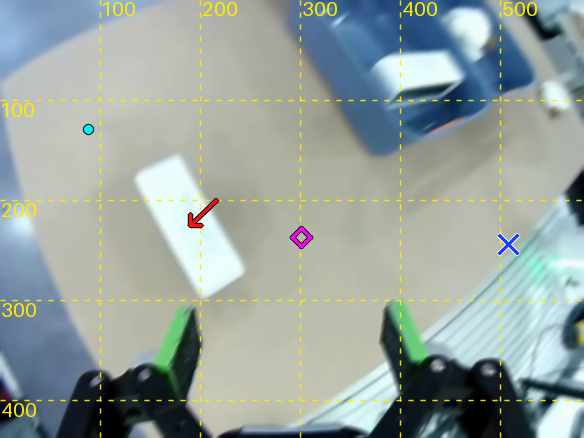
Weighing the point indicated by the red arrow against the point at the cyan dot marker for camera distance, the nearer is the point indicated by the red arrow.
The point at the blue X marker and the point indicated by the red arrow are 498 mm apart.
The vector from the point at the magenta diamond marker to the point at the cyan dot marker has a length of 294 mm.
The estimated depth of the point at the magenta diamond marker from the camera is 387 mm.
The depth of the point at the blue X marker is 477 mm.
